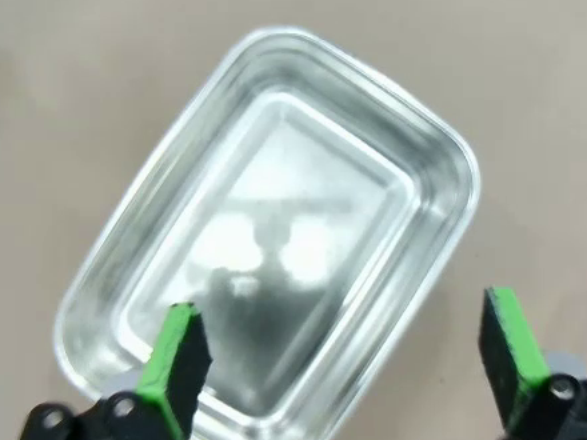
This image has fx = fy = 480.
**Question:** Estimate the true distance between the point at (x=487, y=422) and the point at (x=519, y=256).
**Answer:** around 0.101 meters

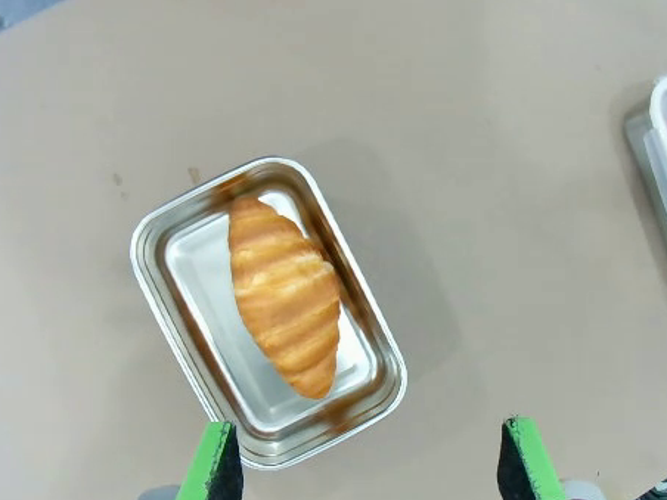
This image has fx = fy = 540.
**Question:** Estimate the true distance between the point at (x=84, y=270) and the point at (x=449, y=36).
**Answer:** around 0.333 meters

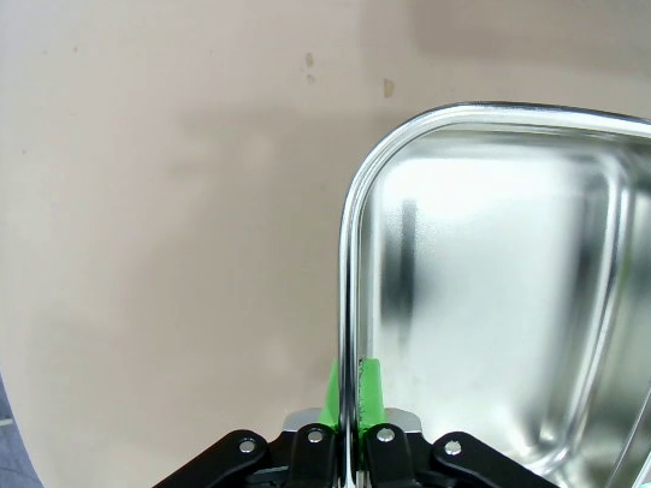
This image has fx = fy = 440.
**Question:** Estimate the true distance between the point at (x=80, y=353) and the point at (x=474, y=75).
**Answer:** around 0.389 meters

